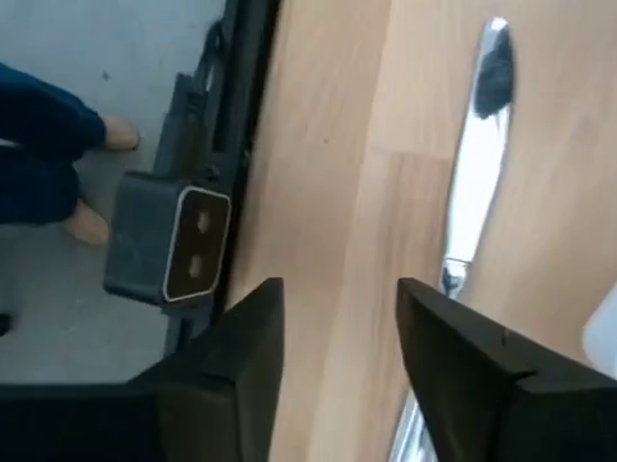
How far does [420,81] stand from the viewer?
18.7 centimetres

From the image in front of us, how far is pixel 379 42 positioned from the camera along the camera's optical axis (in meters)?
0.190

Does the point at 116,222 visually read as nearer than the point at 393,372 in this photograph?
Yes

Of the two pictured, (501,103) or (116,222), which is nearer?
(116,222)

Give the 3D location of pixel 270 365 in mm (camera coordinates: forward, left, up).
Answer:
(85, 8, -28)

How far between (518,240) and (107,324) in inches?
36.85

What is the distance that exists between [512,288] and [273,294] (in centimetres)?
13.1

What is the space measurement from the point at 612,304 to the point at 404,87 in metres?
0.127

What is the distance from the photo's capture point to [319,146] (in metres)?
0.194

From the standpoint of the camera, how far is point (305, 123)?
19.5cm

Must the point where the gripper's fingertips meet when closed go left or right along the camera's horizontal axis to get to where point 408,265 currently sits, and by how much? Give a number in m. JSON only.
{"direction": "right", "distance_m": 0.036}

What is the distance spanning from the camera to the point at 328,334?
0.633 ft

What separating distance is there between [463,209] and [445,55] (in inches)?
2.72

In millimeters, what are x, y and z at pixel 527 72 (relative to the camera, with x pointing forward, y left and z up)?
(180, -95, 69)

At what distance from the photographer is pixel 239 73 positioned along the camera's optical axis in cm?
19.5

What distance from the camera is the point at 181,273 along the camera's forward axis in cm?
15.3

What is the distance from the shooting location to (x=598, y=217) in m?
0.176

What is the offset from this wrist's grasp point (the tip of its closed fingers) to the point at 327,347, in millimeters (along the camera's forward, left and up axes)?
(84, 0, -35)

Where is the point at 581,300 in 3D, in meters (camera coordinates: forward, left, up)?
(0.177, -0.116, -0.030)

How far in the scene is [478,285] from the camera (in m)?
0.183

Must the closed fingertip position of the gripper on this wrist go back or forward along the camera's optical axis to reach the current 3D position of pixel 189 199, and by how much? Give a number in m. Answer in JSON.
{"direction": "forward", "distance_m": 0.041}

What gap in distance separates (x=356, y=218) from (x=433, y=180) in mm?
38

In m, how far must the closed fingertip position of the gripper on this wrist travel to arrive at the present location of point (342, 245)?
0.084
